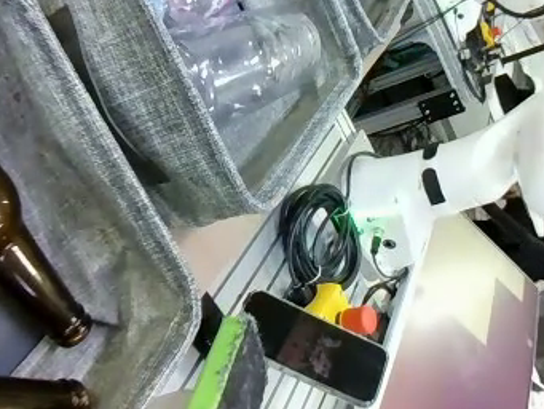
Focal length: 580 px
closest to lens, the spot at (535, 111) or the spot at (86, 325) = spot at (86, 325)
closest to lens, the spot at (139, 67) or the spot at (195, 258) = spot at (139, 67)
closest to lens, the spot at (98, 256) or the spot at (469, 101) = spot at (98, 256)
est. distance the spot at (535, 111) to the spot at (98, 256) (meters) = 0.65
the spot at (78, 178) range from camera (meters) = 0.32
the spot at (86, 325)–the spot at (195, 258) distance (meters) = 0.12
